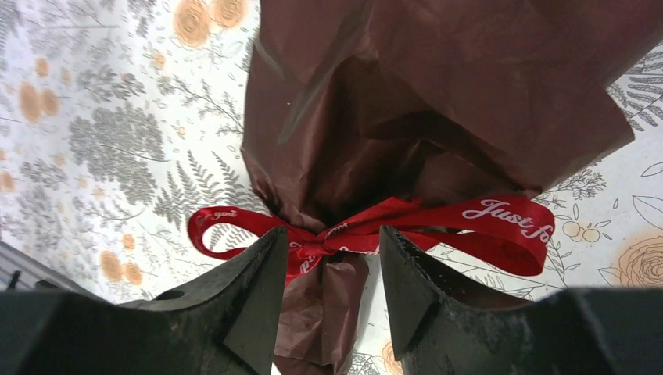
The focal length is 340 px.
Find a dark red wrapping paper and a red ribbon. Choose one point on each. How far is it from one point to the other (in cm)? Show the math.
Dark red wrapping paper: at (434, 101), depth ≈ 13.2 cm
Red ribbon: at (510, 223), depth ≈ 14.4 cm
Gap across the image ≈ 6.1 cm
Depth gap = 14.4 - 13.2 = 1.2 cm
Total distance = √(gap across the image² + depth gap²) = √(6.1² + 1.2²) = 6.2 cm
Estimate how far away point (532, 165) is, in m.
0.143
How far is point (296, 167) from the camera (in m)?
0.178
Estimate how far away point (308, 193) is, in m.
0.192
